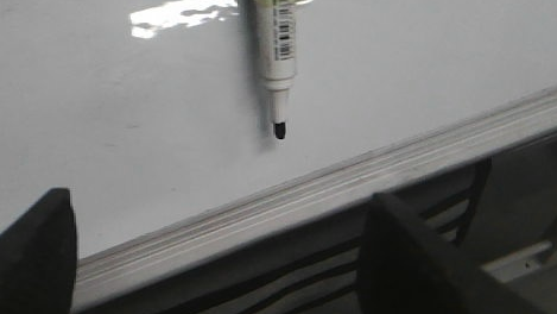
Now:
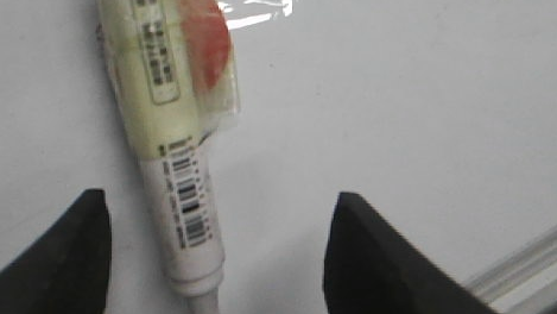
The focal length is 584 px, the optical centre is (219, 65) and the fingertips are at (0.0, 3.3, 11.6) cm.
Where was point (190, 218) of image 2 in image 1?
[283, 43]
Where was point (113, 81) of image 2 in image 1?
out of view
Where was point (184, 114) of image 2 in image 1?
out of view
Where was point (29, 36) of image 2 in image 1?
out of view
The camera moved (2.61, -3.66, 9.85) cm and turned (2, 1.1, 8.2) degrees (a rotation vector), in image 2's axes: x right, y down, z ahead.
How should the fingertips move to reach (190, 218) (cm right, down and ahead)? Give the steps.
Same point in image 1: (283, 43)
Lens distortion: small
With the camera's turn undone = (283, 43) rotated by (-2, -1.1, -8.2) degrees = (269, 55)
Shift in y = 55 - 218 = -163 px
Pixels from centre = 55 - 65 = -10 px
Depth = (focal length * move down - pixels from centre * move ahead) / shift = (584 * (-3.66) - (-10) * 9.85) / (-163) = (-2137.44 - (-98.5)) / (-163) = -2038.94 / (-163) = 12.5 cm
Right of the camera = (x - centre x) * depth / focal length = (190 - 219) * 12.5 / 584 = -0.6 cm
Down from the camera = (y - centre y) * depth / focal length = (218 - 65) * 12.5 / 584 = 3.3 cm
From the fingertips = (right, down, depth) - fingertips = (-0.6, 3.3, 12.5) - (0.0, 3.3, 11.6) = (-0.6, 0.0, 0.9) cm
Is that point where the fingertips would close? maybe
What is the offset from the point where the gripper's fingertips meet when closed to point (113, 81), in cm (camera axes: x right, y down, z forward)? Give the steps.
Same point in image 1: out of view, so can't triangulate
Depth: about 12.8 cm
Right of the camera = (x - centre x) * depth / focal length = (113 - 219) * 12.8 / 584 = -2.3 cm
Down from the camera = (y - centre y) * depth / focal length = (81 - 65) * 12.8 / 584 = 0.4 cm
From the fingertips = (right, down, depth) - fingertips = (-2.3, 0.4, 12.8) - (0.0, 3.3, 11.6) = (-2.3, -2.9, 1.2) cm
Is that point where the fingertips would close? no
